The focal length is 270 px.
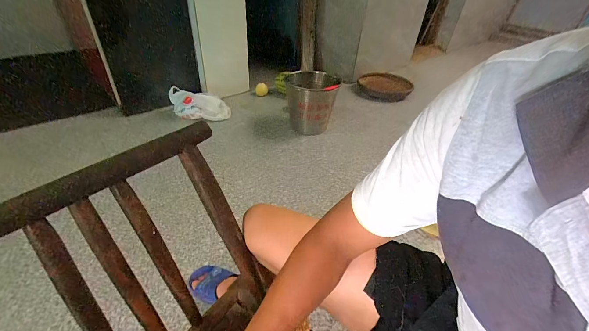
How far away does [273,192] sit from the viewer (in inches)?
44.89

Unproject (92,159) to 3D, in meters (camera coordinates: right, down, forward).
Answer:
(-0.895, -0.026, 1.182)

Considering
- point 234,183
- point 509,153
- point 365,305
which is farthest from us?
point 234,183

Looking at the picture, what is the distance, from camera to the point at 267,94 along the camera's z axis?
1.666 metres

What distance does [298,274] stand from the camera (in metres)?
0.363

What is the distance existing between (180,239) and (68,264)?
0.637 metres

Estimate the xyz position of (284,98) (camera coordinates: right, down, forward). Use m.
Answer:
(-0.063, -0.425, 1.693)

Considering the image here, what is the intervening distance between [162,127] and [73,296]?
1.232 meters

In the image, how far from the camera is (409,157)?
0.914 ft

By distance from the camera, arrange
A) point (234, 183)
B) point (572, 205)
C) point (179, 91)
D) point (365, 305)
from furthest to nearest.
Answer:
point (179, 91) > point (234, 183) > point (365, 305) > point (572, 205)

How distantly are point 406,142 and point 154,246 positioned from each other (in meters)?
0.370

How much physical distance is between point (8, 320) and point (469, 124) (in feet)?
3.686

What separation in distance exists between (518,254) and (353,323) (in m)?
0.295

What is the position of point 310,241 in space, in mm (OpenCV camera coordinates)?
(23, 107, 377)

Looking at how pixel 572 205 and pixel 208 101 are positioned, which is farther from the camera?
pixel 208 101

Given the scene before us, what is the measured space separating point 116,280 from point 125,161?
0.161 m

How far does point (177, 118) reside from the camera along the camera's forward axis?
1.445 metres

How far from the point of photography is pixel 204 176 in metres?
0.411

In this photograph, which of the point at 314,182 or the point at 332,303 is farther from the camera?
the point at 314,182

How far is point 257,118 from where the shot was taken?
61.70 inches

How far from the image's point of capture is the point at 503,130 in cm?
20.5

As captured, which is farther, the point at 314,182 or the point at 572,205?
the point at 314,182

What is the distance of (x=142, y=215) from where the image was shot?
371 mm
